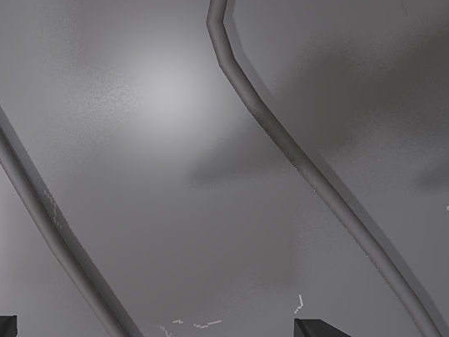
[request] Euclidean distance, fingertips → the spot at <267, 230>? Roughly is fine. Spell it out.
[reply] seven centimetres
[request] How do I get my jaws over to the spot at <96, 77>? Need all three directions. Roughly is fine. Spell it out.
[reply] left two centimetres; up six centimetres; forward six centimetres
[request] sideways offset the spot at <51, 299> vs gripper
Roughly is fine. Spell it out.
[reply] left four centimetres
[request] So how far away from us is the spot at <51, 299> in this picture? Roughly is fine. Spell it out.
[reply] nineteen centimetres
